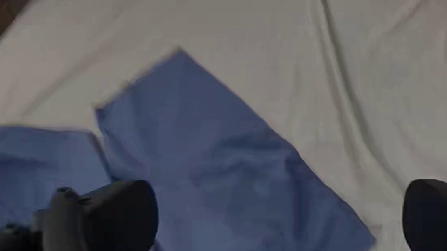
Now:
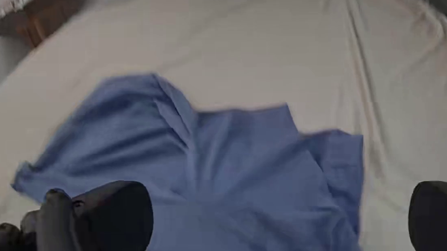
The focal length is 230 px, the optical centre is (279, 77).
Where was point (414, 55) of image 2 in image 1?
[398, 10]
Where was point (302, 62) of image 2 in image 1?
[243, 33]
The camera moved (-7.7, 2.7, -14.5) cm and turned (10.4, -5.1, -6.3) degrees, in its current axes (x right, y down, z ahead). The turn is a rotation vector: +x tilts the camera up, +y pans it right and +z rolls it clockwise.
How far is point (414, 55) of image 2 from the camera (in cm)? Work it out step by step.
Match in image 1: (398, 10)
Lens distortion: too large to triangulate
Depth: about 55.4 cm
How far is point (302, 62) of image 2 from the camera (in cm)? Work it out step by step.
Match in image 1: (243, 33)
Lens distortion: small
Without the rotation = (243, 33) rotated by (-10.4, 5.1, 6.3) degrees = (267, 73)
Parallax in x = 267 - 302 = -35 px
Pixels from centre = 267 - 279 = -12 px
Depth = (focal length * move right - pixels from centre * move ahead) / parallax = (230 * (-7.7) - (-12) * (-14.5)) / (-35) = (-1771 - 174) / (-35) = -1945 / (-35) = 55.6 cm
